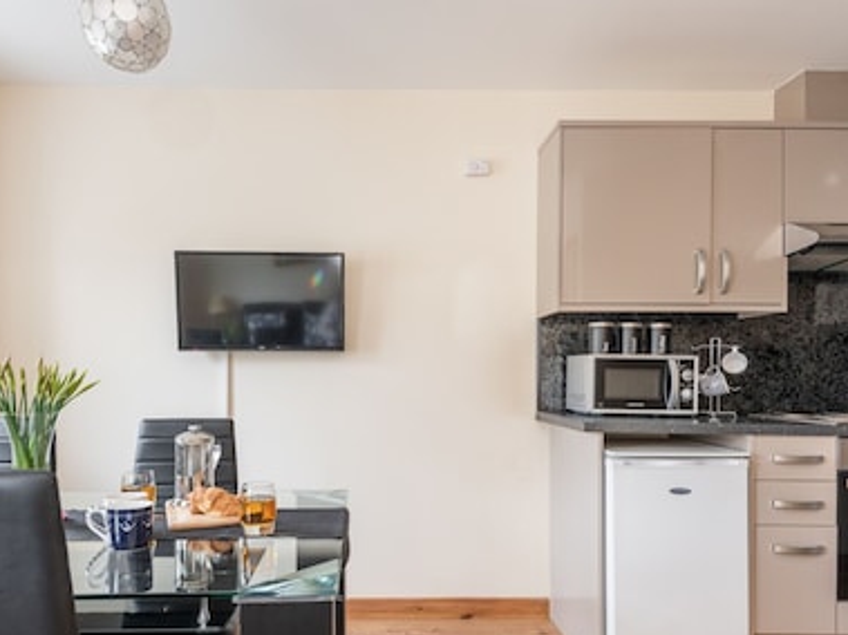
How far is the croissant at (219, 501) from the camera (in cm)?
177.9
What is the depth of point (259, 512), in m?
1.74
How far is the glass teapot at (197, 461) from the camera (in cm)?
191.8
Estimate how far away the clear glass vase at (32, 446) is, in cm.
164.1
